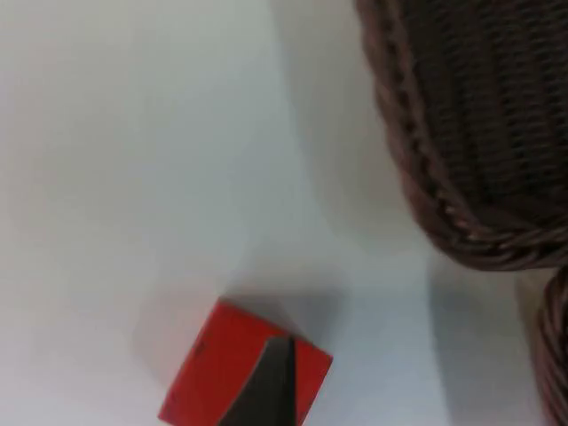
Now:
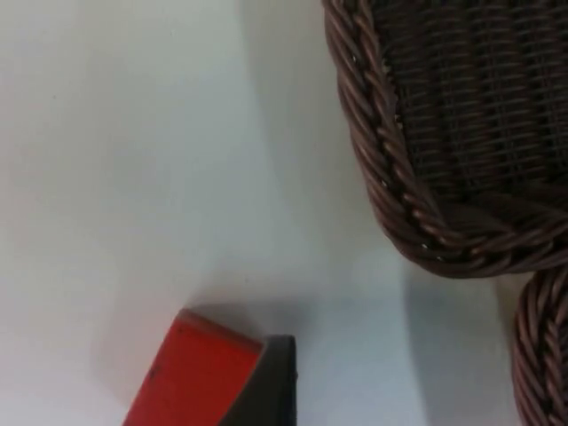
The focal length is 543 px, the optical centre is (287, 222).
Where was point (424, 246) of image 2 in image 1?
[455, 239]
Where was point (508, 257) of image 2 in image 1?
[535, 252]
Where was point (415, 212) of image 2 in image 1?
[448, 208]
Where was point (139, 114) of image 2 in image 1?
[185, 118]
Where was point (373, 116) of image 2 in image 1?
[408, 122]
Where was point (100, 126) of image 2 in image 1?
[149, 129]
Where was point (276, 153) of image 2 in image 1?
[310, 158]
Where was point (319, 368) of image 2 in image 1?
[349, 361]
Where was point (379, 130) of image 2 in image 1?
[414, 134]
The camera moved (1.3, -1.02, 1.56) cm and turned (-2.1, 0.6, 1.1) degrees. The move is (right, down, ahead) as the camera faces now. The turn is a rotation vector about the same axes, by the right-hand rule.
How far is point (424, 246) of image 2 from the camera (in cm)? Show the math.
In image 1: (455, 239)
Lens distortion: small
With the camera's turn undone = (455, 239) rotated by (2.1, -0.6, -1.1) degrees = (449, 216)
Parallax in y = 216 − 246 = -30 px
Pixels from centre = 216 − 222 = -6 px
Depth = (focal length × move down − pixels from centre × move ahead) / parallax = (543 × (-1.02) − (-6) × 1.56) / (-30) = (-553.86 − (-9.36)) / (-30) = -544.5 / (-30) = 18.1 cm
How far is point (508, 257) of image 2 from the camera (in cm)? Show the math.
In image 1: (535, 252)
Lens distortion: small
With the camera's turn undone = (535, 252) rotated by (2.1, -0.6, -1.1) degrees = (528, 227)
Parallax in y = 227 − 257 = -30 px
Pixels from centre = 227 − 222 = 5 px
Depth = (focal length × move down − pixels from centre × move ahead) / parallax = (543 × (-1.02) − 5 × 1.56) / (-30) = (-553.86 − 7.8) / (-30) = -561.66 / (-30) = 18.7 cm
